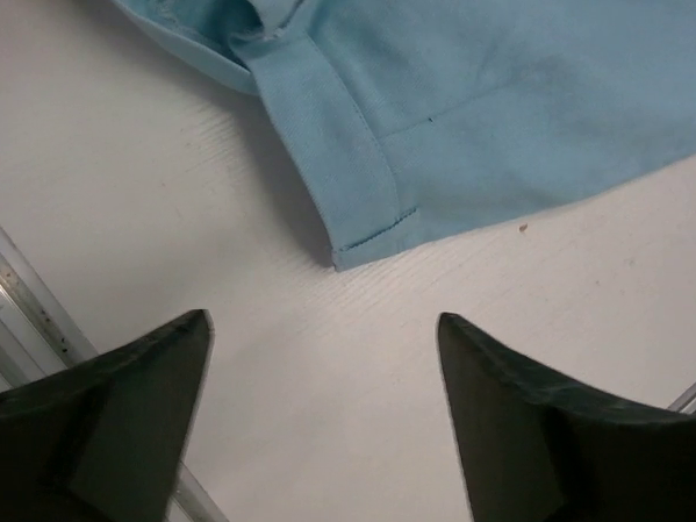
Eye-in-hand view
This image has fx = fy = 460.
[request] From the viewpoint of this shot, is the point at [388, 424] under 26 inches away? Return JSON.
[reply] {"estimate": true}
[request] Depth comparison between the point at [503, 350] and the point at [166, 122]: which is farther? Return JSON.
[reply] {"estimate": "point at [166, 122]"}
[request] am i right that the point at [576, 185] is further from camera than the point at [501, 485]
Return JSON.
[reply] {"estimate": true}
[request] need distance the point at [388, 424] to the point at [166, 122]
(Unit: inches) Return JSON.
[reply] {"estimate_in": 8.3}
